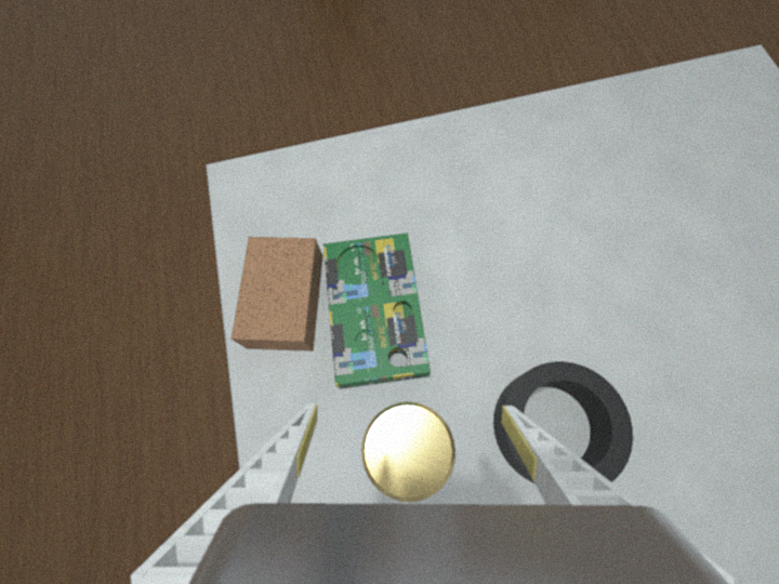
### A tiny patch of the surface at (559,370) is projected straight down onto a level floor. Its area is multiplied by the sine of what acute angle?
approx. 90 deg

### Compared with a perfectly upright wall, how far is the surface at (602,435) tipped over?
approx. 0 deg

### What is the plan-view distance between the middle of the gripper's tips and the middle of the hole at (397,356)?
approx. 72 mm

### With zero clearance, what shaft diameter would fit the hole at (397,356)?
approx. 19 mm

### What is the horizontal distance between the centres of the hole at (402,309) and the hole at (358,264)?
approx. 68 mm

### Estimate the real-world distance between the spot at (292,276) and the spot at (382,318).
approx. 100 mm

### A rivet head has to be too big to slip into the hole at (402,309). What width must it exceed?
approx. 19 mm

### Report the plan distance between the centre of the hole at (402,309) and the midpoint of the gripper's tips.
approx. 119 mm

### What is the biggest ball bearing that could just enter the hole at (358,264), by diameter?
approx. 46 mm

